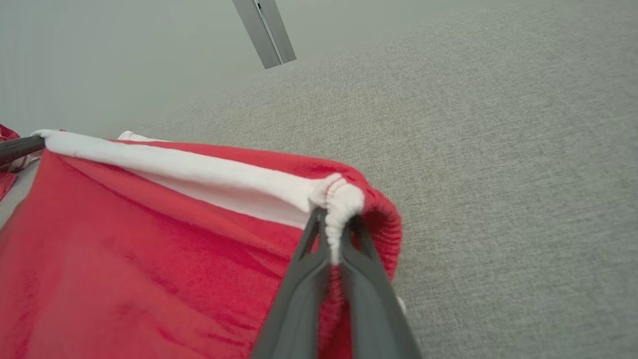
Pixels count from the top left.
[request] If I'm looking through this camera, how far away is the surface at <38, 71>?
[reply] Close to 68.9 centimeters.
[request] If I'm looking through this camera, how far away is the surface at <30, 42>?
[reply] Close to 64.3 centimeters.
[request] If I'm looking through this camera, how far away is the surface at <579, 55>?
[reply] Close to 19.2 centimeters.
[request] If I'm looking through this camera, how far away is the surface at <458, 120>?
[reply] Close to 18.1 centimeters.
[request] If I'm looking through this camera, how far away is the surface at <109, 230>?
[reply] Close to 18.7 centimeters.
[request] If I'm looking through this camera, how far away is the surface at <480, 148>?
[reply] Close to 16.1 centimeters.
